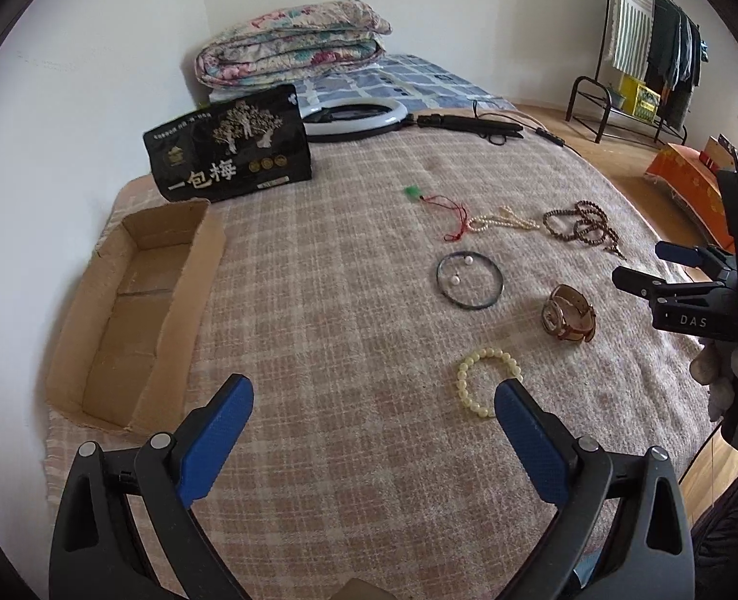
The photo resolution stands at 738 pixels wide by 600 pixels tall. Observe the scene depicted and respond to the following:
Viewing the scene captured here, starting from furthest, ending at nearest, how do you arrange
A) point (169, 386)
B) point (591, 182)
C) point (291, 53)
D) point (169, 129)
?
point (291, 53)
point (591, 182)
point (169, 129)
point (169, 386)

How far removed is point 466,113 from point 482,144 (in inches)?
6.46

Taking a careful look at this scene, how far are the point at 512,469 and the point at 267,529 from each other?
192mm

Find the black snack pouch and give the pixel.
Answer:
(229, 144)

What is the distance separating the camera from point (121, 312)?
0.899ft

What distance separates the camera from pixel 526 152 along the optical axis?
0.445 metres

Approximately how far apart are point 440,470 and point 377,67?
4.347 feet

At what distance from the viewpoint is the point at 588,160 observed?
1101mm

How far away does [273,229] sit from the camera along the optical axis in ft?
1.132

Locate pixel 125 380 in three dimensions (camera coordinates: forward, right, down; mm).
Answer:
(224, -252, 85)

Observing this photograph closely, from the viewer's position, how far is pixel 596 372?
0.216 m

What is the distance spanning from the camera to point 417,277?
289 mm

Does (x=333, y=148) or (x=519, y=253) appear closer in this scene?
(x=519, y=253)

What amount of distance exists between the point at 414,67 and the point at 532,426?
1.364 meters

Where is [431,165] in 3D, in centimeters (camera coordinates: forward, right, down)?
(41.3, 9.5, -20.2)

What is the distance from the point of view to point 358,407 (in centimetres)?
22.2

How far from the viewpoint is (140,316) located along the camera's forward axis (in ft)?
0.889

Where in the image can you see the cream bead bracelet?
(485, 382)

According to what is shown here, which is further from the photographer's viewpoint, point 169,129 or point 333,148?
point 333,148

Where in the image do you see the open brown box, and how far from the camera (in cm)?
(128, 300), 28.4 cm
